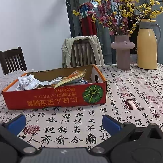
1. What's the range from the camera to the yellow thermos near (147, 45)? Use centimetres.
approximately 60.0 centimeters
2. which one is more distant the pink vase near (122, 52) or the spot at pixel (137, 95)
the pink vase near (122, 52)
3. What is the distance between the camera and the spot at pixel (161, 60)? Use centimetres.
approximately 224.7 centimeters
